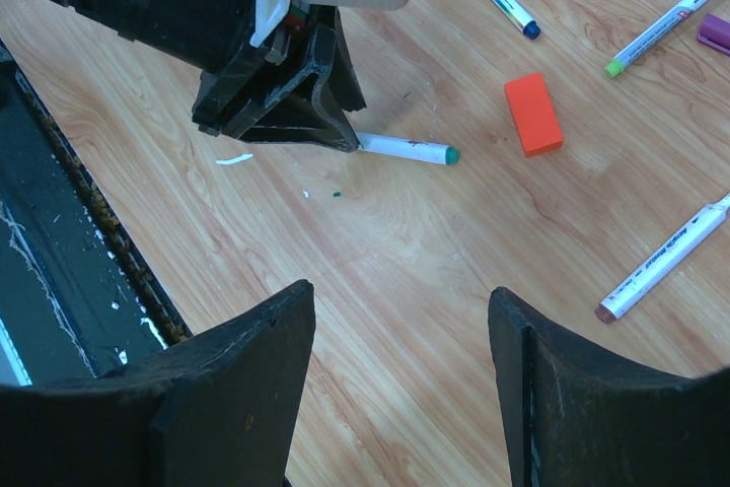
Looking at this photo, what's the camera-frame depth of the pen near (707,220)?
9.8 inches

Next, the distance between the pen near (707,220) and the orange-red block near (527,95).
5.1 inches

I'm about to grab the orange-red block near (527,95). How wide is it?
1.0 inches

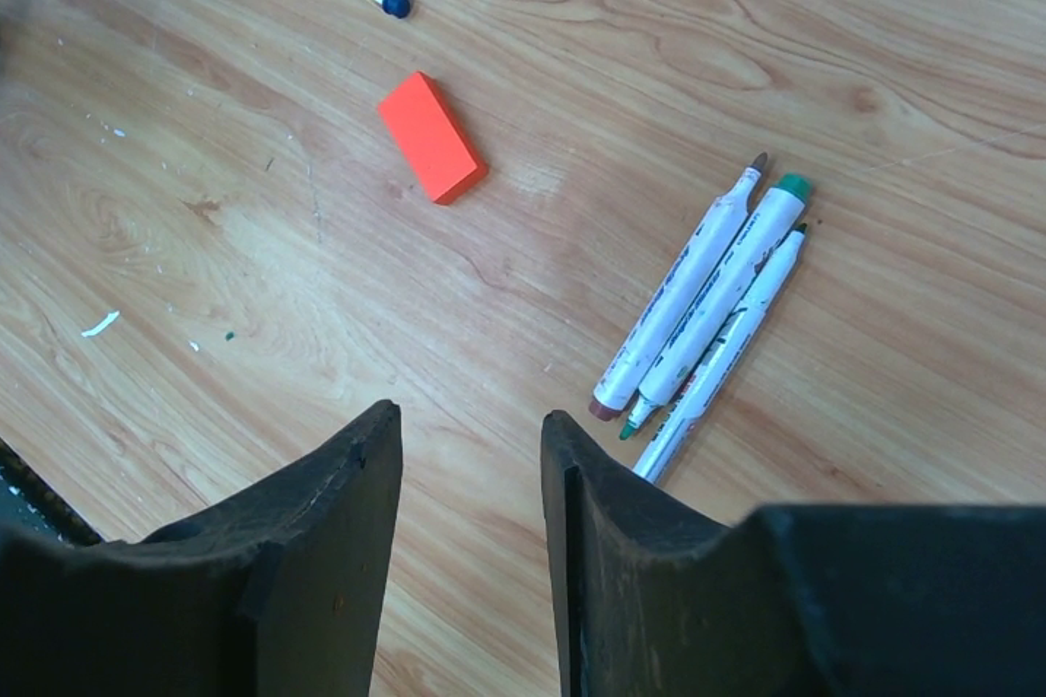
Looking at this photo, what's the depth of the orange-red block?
10.1 inches

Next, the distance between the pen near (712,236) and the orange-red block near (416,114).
5.0 inches

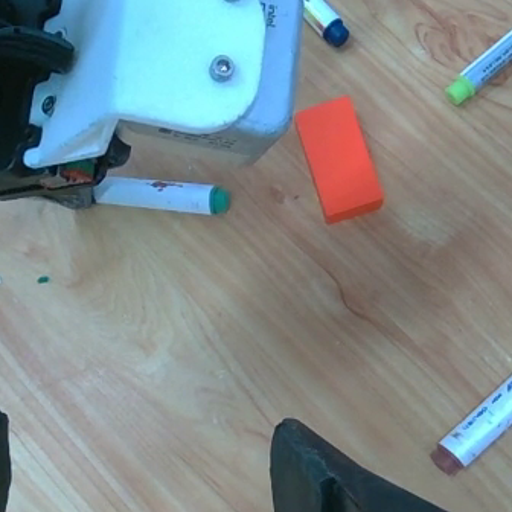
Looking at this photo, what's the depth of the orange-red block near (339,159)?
10.9 inches

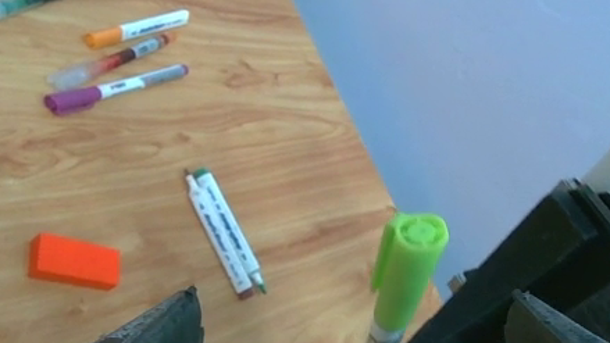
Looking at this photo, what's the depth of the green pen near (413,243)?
5.4 inches

